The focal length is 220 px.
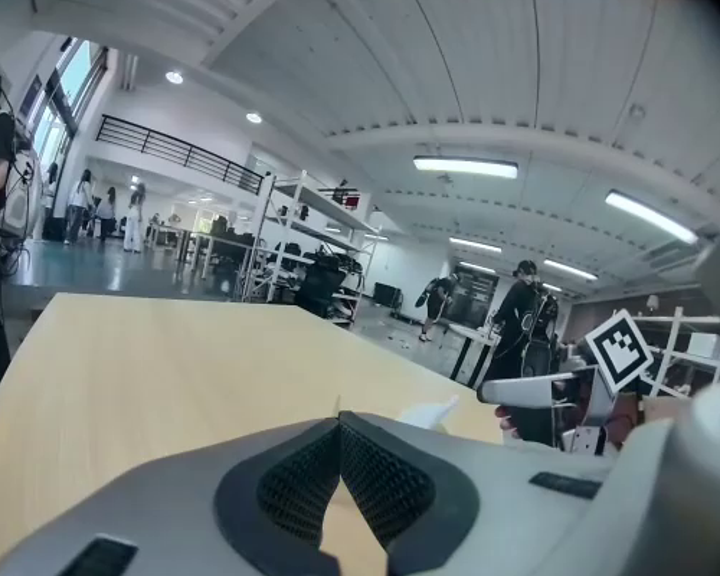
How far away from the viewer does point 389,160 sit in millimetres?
3119

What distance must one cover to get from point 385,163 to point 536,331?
3026mm

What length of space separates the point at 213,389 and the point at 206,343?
186 millimetres

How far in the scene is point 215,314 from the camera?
62.9cm

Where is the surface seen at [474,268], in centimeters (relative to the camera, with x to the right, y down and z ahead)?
(281.1, -51.2, 512.8)

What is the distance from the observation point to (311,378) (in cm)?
46.7

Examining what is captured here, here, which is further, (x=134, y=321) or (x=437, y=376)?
(x=437, y=376)

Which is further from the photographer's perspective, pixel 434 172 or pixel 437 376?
pixel 434 172

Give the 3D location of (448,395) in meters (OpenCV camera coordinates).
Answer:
(0.267, 0.308, 0.575)

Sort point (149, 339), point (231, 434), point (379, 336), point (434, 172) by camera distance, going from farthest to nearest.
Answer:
1. point (379, 336)
2. point (434, 172)
3. point (149, 339)
4. point (231, 434)

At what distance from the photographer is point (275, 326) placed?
0.73 metres

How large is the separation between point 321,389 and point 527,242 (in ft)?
18.31

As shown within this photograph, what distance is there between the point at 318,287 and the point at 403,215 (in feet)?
11.46

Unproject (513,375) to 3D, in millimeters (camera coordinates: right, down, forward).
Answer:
(1470, 779, 1759)

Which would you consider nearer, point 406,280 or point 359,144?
point 359,144

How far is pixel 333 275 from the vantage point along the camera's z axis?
2429 mm

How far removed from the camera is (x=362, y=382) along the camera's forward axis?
0.53m

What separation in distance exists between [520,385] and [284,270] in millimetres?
2640

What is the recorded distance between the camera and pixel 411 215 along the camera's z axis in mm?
4989

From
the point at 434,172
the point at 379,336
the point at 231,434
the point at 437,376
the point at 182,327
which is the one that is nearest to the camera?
the point at 231,434

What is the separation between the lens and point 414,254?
5224 mm

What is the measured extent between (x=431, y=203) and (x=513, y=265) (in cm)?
264.5

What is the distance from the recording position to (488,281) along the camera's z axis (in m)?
4.99
